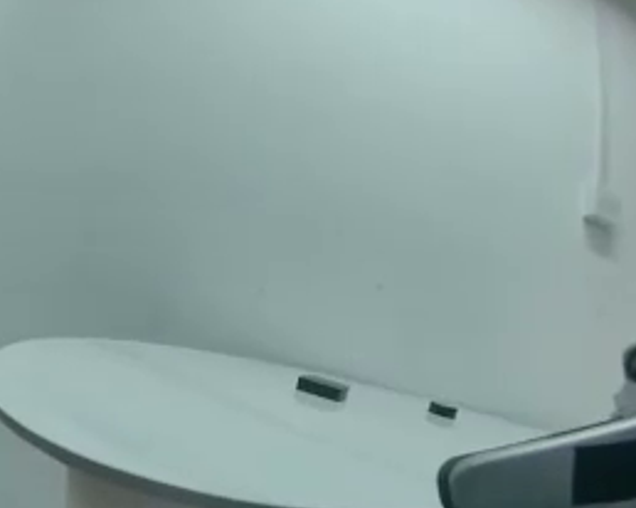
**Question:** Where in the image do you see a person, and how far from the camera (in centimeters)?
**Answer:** person not found

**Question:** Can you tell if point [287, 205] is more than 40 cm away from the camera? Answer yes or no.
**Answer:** yes

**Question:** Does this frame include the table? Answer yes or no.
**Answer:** yes

